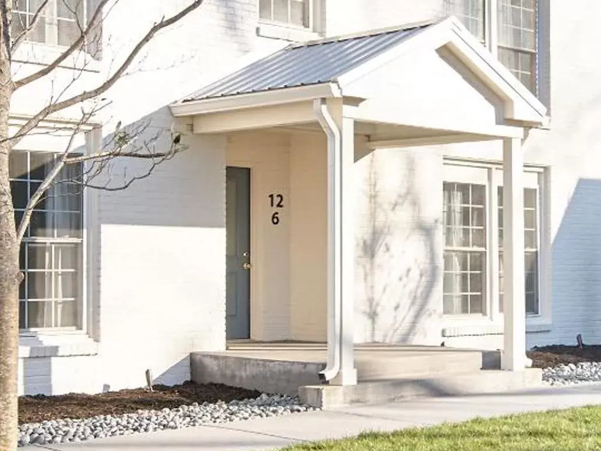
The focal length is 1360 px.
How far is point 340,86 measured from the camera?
1272 centimetres

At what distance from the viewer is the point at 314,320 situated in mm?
15960

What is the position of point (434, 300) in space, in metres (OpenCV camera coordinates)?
(1.65, 0.92, 16.70)

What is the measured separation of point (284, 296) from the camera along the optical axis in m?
16.1

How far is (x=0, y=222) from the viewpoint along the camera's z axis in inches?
262

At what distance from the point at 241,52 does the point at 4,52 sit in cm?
824

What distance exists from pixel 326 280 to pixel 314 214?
30.7 inches

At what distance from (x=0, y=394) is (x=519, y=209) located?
9153 mm

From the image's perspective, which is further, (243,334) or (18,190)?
(243,334)

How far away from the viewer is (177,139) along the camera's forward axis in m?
9.92

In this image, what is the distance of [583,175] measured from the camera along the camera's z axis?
18.9 metres

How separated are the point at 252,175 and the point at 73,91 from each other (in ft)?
8.79

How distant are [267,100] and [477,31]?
17.8 ft

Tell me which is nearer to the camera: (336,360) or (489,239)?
(336,360)

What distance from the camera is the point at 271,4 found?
50.9 ft

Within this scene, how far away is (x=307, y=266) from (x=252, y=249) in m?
0.68

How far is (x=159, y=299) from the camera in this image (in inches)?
557

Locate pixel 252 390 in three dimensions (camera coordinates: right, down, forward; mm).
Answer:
(-473, 1651, 13761)

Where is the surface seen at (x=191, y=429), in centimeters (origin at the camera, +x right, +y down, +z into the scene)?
(-90, 170, 1150)

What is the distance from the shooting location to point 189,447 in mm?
10372
